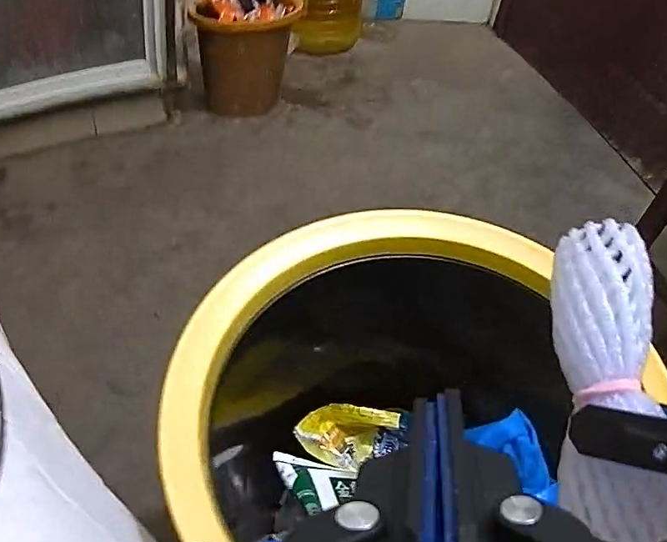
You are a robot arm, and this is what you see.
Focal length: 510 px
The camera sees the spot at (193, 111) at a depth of 1.21 m.
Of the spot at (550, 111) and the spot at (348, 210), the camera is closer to the spot at (348, 210).
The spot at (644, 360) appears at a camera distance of 0.17 m.
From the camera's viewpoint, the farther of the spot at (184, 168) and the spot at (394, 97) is the spot at (394, 97).
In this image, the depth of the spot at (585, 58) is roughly 1.34 m.
